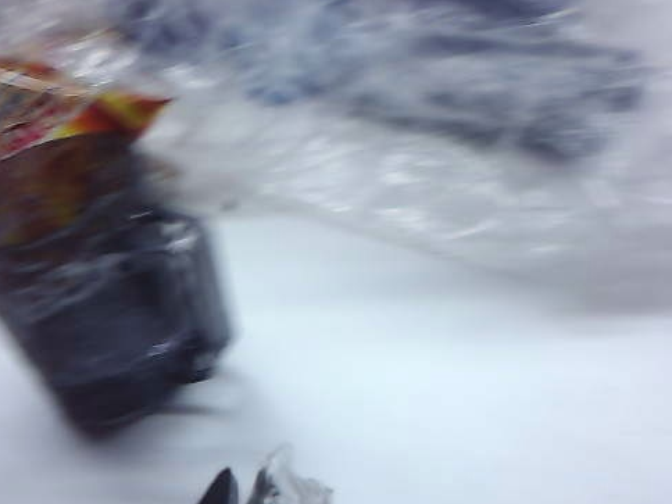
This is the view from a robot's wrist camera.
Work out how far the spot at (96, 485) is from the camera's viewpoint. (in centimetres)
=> 24.1
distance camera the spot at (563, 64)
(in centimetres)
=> 33.5
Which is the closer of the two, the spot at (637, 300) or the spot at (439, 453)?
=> spot at (439, 453)
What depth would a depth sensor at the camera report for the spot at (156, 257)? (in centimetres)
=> 21.4
